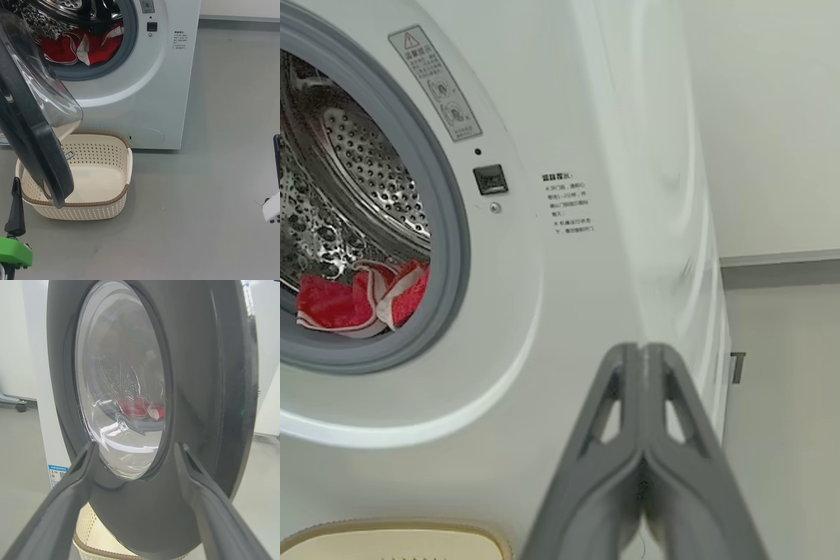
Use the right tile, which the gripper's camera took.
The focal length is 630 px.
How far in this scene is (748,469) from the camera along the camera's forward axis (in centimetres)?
68.2

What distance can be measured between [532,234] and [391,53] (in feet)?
0.456

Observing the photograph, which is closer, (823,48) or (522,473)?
(522,473)

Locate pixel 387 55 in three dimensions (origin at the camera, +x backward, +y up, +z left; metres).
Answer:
(-0.400, 0.137, 0.105)

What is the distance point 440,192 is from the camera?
43.0cm

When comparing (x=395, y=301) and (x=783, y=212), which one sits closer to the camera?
(x=395, y=301)

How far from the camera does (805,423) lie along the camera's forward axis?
0.714 meters

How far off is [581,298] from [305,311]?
0.277m

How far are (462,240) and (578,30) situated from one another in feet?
0.537

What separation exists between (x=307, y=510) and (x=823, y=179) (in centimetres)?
76.3

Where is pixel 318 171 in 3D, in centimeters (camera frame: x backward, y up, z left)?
(-67.8, 11.2, 24.9)

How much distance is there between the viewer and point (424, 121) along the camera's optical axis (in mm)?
415

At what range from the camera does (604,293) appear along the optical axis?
42.6 centimetres

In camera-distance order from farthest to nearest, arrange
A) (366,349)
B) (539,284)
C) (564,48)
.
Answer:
(366,349) → (539,284) → (564,48)

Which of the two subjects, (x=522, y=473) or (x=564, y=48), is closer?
(x=564, y=48)

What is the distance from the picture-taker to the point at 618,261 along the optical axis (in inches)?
16.18

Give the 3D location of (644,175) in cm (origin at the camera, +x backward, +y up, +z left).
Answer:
(-44.2, 7.3, -5.9)

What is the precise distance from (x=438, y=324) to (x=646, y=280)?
16.5 centimetres

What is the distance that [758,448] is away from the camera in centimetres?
70.2

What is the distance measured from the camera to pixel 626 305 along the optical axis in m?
0.427

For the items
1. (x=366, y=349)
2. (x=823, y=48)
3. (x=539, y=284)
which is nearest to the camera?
(x=539, y=284)

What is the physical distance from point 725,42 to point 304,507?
0.739m

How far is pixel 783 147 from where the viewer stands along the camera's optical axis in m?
0.871
